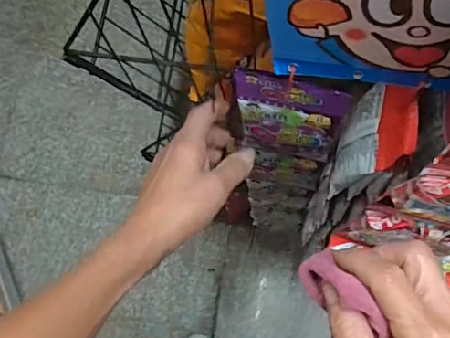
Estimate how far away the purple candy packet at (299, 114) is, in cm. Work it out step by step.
Opposite edges: (232, 81), (349, 109)
Real size ≈ 10.6 cm
Size in pixels = √((349 − 232)² + (109 − 81)²) = 120 px
Focal length ≈ 520 px
Distance = focal length × real size / size in pixels = 520 × 10.6 / 120 = 45.9 cm
